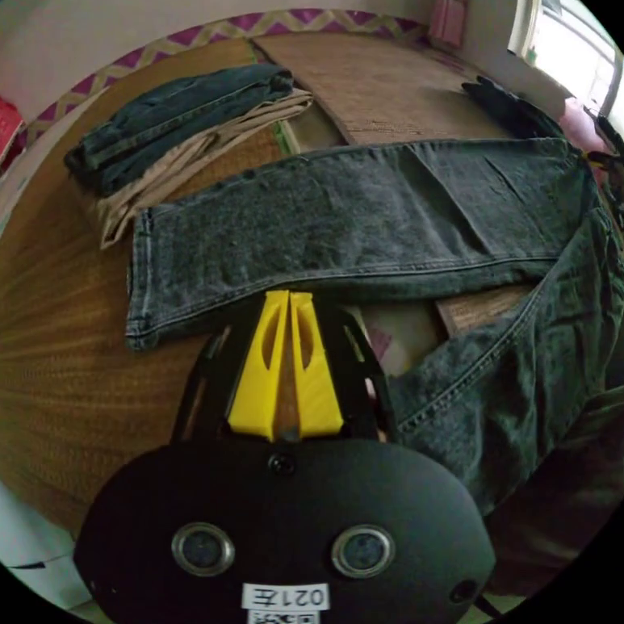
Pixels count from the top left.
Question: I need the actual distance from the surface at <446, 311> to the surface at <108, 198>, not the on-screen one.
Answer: 0.431 m

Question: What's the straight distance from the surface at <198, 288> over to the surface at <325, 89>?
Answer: 0.552 m

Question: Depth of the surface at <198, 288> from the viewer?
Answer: 0.193 m

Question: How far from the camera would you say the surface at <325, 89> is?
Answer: 0.378 m

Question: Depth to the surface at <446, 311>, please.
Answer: 0.227 m

